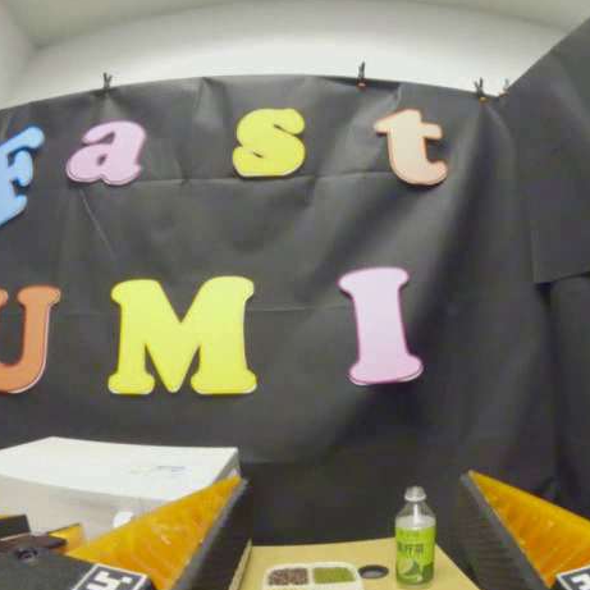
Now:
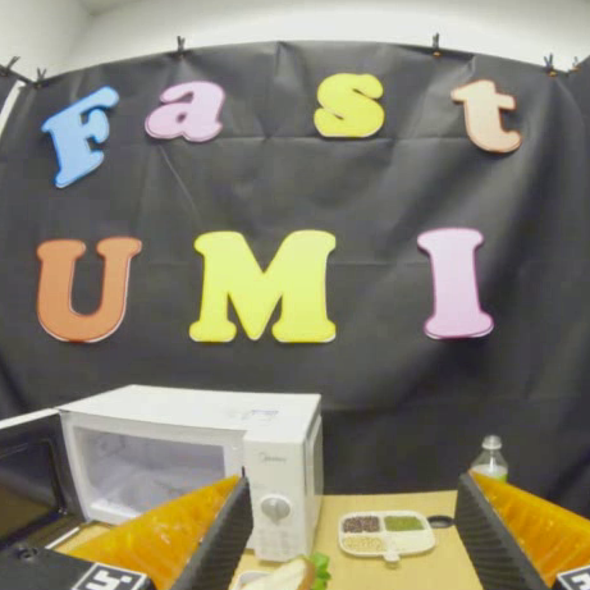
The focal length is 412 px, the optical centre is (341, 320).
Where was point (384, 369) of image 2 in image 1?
[309, 418]
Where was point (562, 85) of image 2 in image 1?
[492, 110]
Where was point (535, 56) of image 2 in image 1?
[464, 82]
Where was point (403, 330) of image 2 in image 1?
[327, 378]
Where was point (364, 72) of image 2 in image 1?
[286, 106]
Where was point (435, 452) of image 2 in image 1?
[368, 500]
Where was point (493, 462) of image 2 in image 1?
[418, 513]
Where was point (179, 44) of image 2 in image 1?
[106, 81]
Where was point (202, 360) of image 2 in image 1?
[122, 412]
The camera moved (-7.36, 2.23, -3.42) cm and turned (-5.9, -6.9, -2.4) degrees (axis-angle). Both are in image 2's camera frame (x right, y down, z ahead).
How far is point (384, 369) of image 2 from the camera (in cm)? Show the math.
Same point in image 1: (309, 418)
Lens distortion: too large to triangulate
Depth by eye ≈ 94.0 cm
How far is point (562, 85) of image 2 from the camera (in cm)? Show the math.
Same point in image 1: (492, 110)
Lens distortion: too large to triangulate
Depth by eye ≈ 99.8 cm
